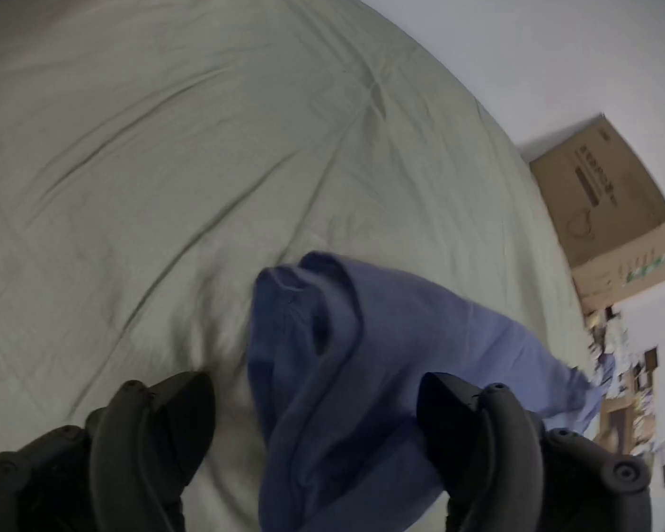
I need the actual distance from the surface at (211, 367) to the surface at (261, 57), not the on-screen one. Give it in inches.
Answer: approximately 9.8 inches
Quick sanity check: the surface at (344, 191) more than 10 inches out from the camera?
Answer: no
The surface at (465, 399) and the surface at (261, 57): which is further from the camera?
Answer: the surface at (261, 57)
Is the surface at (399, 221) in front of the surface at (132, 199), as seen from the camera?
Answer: no
